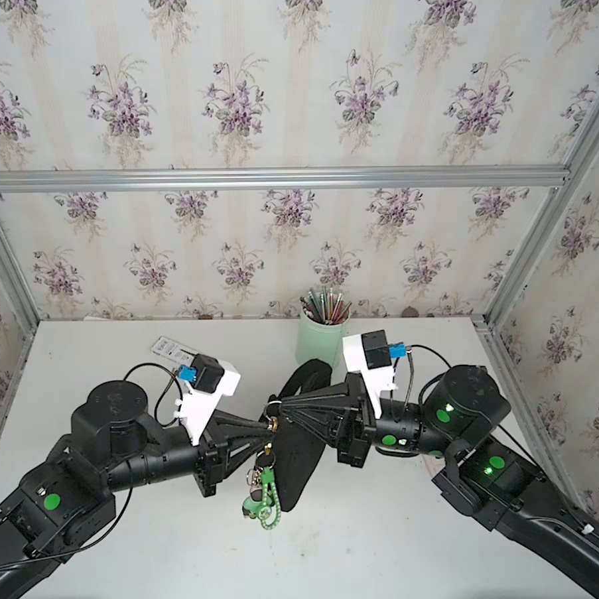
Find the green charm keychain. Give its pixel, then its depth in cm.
(266, 511), 62.7 cm
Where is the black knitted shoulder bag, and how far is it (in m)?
(295, 455), 0.557 m
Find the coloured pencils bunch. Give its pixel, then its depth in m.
(328, 307), 1.073 m
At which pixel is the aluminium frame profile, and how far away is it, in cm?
(434, 172), 96.4 cm
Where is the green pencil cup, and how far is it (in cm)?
(313, 337), 105.5 cm
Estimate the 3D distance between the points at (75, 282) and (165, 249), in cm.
24.7
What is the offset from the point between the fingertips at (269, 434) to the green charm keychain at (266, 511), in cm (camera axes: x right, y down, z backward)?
-0.2, 10.4, -3.6
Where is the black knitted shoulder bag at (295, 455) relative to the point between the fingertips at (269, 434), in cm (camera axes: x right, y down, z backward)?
2.8, 1.9, 3.4
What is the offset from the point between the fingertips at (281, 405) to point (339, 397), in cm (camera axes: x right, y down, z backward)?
6.4, -1.2, 2.3
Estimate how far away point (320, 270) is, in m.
1.184
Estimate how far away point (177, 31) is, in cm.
80.3
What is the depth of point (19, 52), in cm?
81.6
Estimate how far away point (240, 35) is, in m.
0.811
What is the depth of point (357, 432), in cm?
56.1
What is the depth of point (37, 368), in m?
1.146
